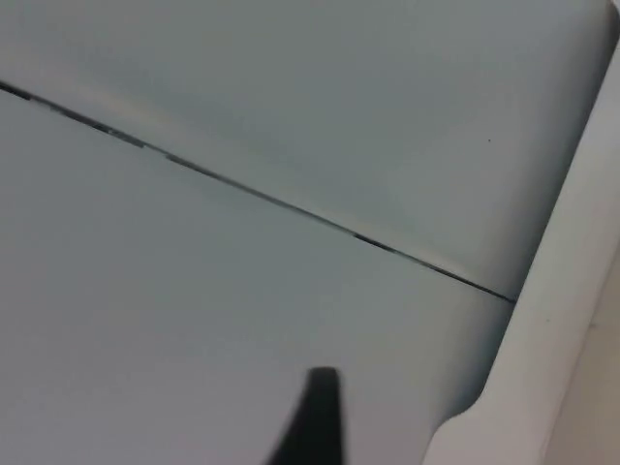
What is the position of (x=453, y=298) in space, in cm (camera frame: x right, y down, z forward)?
(12.0, 4.8, 50.9)

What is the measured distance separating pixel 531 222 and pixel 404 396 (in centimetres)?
19.8

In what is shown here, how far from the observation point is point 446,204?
469 mm

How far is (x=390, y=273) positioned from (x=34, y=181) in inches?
10.27

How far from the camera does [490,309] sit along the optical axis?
0.545 m

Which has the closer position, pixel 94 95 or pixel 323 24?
pixel 94 95

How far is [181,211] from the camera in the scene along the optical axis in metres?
0.315

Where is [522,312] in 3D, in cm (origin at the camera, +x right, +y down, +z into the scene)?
(17.5, 5.8, 50.1)

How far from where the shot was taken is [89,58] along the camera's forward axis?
26.6 cm

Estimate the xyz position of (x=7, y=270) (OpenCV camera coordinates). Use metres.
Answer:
(-0.135, 0.012, 0.265)

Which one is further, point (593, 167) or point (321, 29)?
point (593, 167)

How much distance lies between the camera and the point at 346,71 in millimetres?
368

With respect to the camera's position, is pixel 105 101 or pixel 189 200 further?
pixel 189 200

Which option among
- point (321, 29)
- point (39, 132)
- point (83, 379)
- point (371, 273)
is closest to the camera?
point (39, 132)

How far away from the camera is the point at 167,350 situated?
329 mm

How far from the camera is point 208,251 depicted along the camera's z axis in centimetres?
33.2

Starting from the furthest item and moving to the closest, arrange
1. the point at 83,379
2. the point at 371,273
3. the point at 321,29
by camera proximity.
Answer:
the point at 371,273
the point at 321,29
the point at 83,379

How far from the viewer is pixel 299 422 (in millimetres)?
94

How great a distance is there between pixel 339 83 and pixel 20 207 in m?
0.196

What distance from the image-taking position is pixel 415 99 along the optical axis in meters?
0.415

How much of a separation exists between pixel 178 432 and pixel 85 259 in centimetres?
12.3

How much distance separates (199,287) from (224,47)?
12.9cm

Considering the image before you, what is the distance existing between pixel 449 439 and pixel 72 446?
32.3 centimetres
